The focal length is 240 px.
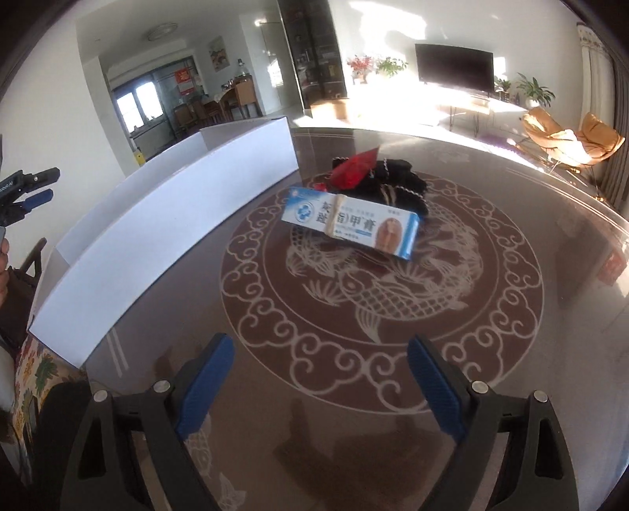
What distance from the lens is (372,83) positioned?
2261mm

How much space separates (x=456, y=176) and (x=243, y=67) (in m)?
4.857

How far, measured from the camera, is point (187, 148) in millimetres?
479

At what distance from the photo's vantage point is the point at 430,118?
206.7 cm

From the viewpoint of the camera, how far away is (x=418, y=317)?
17.5 cm

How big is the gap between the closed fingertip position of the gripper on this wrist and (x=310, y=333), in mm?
57

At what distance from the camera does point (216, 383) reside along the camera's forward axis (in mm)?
86

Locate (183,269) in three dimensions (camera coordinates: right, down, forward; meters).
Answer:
(-0.168, 0.000, 0.273)

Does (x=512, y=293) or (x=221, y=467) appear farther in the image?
(x=512, y=293)

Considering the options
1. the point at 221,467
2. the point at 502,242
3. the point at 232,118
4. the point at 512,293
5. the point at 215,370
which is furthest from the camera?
the point at 232,118

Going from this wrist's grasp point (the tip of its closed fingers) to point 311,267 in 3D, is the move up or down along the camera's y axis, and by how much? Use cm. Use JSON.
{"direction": "up", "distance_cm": 3.8}

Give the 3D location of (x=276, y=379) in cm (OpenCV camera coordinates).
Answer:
(-3.0, 8.1, 16.3)

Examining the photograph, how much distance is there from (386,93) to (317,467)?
3.081 meters

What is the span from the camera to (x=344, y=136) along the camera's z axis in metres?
0.491

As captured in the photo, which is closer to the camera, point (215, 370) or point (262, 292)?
point (215, 370)

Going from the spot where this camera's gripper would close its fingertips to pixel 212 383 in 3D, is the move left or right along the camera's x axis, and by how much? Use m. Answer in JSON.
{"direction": "left", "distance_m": 0.043}

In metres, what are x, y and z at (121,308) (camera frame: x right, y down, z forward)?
(-0.256, 0.051, 0.237)

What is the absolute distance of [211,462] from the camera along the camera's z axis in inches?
4.75

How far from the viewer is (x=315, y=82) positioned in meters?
2.676

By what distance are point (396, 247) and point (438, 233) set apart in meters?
0.071

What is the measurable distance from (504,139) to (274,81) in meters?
3.960

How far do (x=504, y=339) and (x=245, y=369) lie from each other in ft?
0.678

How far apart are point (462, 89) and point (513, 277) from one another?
9.155 ft

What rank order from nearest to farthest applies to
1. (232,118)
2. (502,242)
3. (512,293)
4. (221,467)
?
(221,467)
(512,293)
(502,242)
(232,118)

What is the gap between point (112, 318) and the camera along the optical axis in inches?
8.98

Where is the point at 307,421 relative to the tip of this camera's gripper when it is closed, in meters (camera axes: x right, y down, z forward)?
(-0.008, 0.064, 0.009)

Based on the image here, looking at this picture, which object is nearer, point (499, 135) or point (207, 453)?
point (207, 453)
